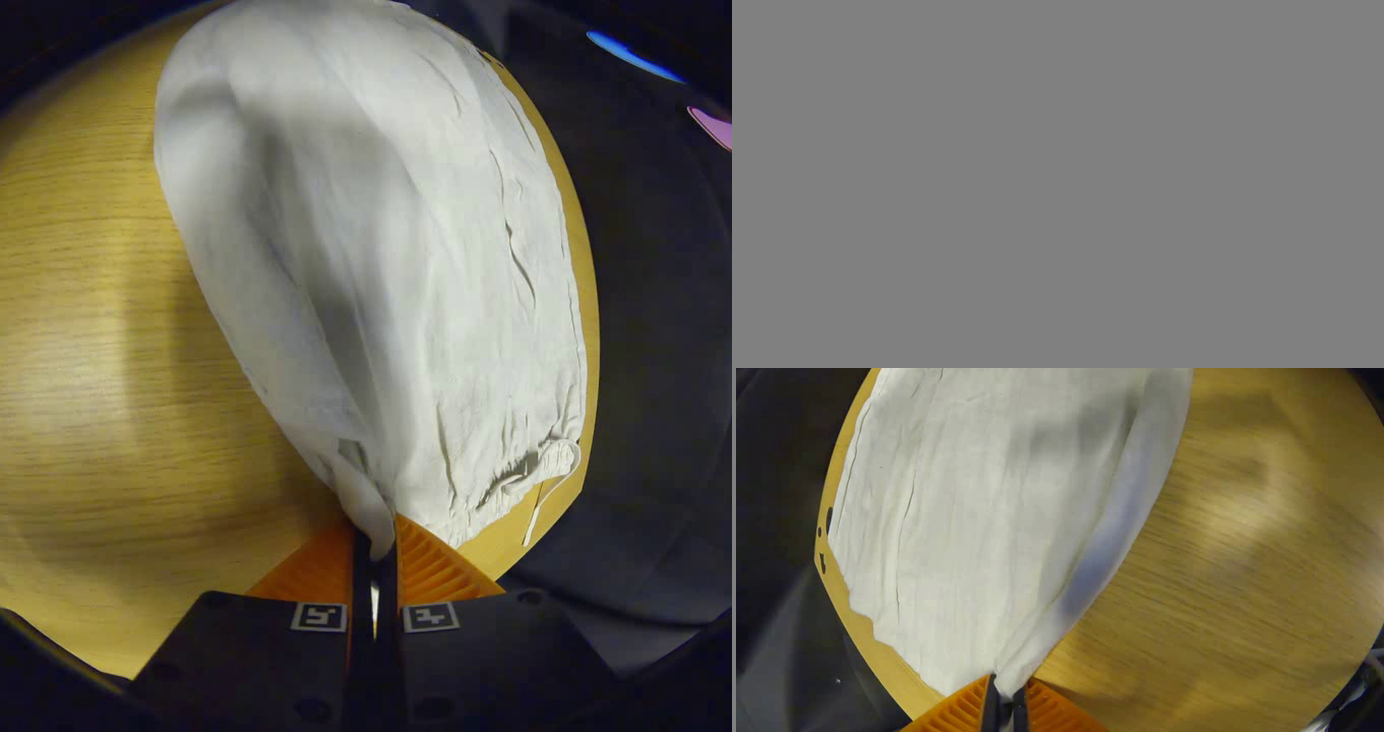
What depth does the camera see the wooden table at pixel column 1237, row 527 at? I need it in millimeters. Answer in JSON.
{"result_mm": 86}

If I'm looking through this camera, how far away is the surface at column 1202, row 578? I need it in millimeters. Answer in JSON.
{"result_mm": 93}

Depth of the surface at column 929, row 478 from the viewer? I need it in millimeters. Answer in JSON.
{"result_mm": 174}

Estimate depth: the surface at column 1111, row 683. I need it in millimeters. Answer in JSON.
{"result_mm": 108}

